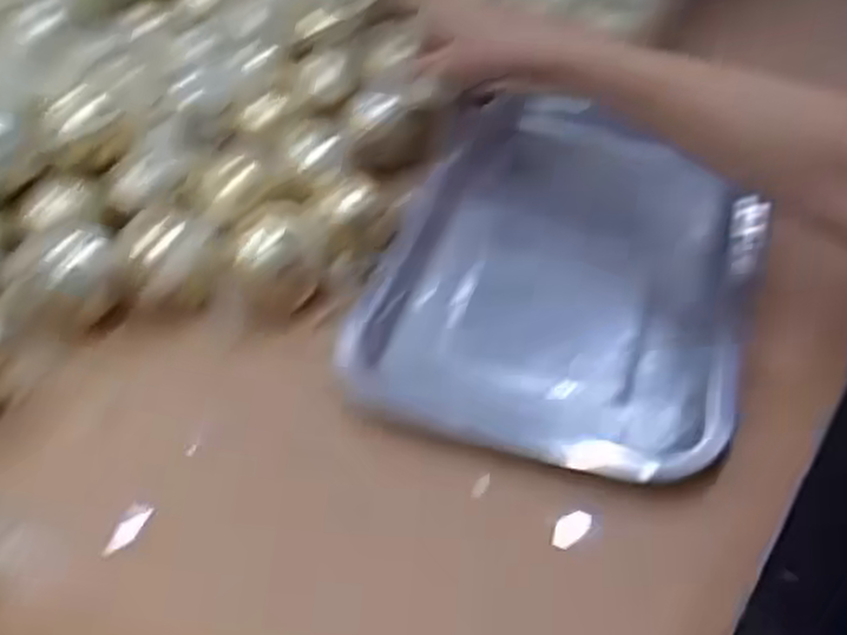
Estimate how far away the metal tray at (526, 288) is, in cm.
54.4
